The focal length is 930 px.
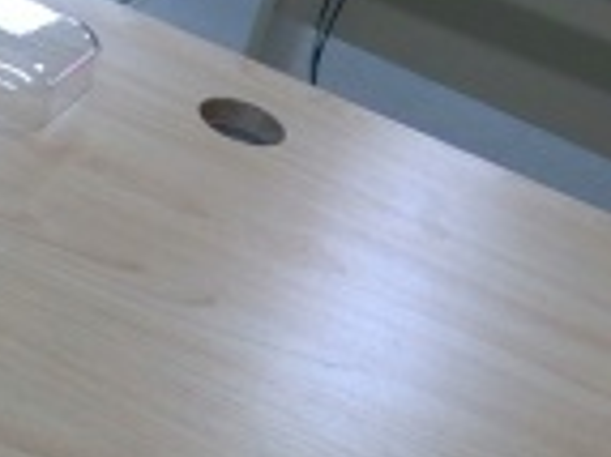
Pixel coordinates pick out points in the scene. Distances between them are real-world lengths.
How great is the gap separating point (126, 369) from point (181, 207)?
113 mm

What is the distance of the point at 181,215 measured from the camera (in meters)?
0.410

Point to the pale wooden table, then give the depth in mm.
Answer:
(279, 377), 342 mm

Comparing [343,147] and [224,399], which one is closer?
[224,399]

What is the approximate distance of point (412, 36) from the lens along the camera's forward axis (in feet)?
4.702

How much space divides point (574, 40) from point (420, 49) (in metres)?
0.217

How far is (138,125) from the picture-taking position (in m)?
0.463

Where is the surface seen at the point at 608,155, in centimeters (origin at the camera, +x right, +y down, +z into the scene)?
(45.2, -10.5, 145.9)

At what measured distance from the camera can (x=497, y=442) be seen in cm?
35.6

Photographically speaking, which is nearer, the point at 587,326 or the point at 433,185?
the point at 587,326

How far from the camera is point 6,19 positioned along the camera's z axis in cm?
46.0

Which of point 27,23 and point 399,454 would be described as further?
point 27,23

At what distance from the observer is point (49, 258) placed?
35.4 cm

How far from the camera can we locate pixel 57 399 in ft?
0.966

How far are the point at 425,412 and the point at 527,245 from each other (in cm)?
16.8

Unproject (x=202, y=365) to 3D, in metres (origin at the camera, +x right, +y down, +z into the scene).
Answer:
(-0.038, 0.050, 0.333)

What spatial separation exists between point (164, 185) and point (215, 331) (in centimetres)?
9.9

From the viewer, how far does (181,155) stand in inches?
17.84
